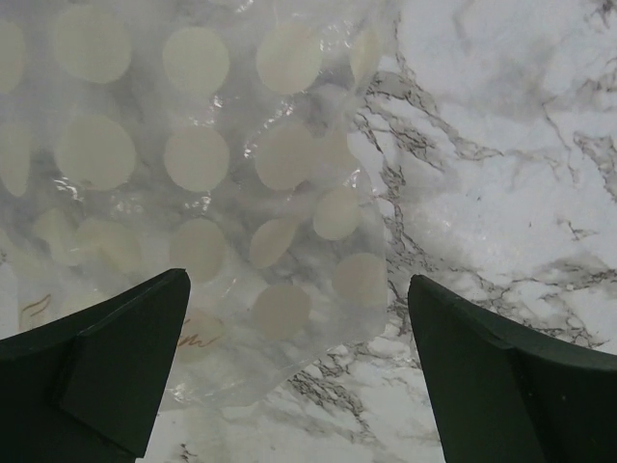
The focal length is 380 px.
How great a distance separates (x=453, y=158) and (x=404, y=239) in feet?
0.203

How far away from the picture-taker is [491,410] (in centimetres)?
8.0

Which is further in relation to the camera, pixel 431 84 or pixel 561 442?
pixel 431 84

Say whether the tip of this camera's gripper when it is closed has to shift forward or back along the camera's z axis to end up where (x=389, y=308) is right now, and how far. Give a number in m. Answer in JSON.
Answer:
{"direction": "forward", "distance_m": 0.117}

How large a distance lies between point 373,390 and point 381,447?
0.052m

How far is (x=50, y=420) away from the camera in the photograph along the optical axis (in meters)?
0.072

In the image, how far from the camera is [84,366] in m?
0.081

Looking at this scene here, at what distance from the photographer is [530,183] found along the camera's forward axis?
0.255 m

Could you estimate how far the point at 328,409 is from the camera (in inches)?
11.05

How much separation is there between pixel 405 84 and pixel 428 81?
0.015m

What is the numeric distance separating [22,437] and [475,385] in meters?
0.093

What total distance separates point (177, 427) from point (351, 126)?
0.801ft

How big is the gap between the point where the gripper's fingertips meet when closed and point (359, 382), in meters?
0.162

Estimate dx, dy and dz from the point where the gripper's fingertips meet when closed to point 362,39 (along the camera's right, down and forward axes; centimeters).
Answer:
(2.9, -10.6, 1.6)

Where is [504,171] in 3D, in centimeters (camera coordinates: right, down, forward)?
(13.0, -4.4, 25.2)

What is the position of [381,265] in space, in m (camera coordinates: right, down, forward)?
(0.048, 0.020, 0.258)

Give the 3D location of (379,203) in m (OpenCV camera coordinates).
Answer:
(0.045, -0.022, 0.249)

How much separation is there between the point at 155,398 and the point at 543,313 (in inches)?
10.80

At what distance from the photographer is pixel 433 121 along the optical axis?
24.0 centimetres

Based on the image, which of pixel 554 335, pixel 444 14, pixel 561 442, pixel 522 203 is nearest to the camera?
pixel 561 442

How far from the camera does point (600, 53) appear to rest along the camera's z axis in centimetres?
24.0

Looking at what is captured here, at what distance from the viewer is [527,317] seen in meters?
0.279

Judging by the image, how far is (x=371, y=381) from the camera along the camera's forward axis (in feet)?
0.914

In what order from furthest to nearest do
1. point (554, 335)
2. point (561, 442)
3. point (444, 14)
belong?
1. point (554, 335)
2. point (444, 14)
3. point (561, 442)

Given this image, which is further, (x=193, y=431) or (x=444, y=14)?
(x=193, y=431)

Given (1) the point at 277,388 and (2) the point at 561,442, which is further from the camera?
(1) the point at 277,388

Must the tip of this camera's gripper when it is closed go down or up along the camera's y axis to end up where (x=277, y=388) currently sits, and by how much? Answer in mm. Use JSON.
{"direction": "down", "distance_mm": 91}
